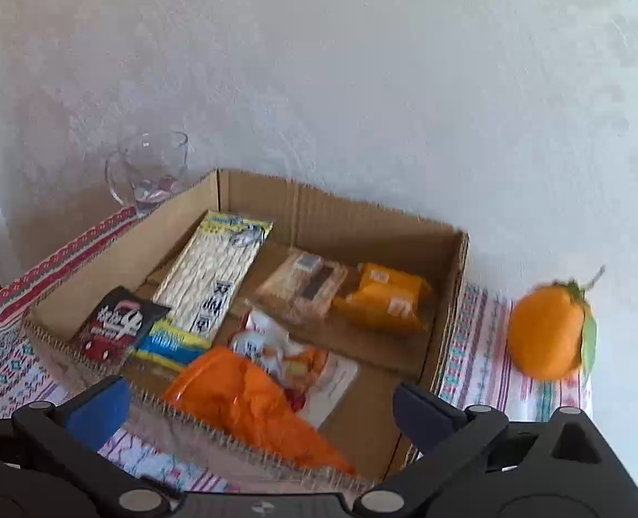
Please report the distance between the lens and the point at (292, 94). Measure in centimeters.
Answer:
38.6cm
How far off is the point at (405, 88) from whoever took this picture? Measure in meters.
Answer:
0.342m
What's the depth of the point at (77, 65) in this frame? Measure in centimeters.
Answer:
46.7cm
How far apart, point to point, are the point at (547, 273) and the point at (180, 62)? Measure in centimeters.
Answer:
44.9cm
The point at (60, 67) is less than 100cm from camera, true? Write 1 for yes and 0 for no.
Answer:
1
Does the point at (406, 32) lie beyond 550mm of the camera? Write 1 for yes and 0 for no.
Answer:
0
